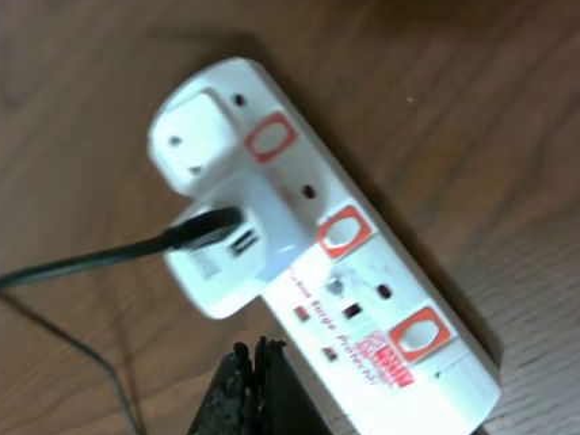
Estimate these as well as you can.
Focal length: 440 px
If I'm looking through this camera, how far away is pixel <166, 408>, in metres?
0.293 metres
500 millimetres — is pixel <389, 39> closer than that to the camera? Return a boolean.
True
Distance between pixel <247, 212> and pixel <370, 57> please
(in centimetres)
9.5 centimetres
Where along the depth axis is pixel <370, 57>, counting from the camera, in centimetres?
20.8 centimetres
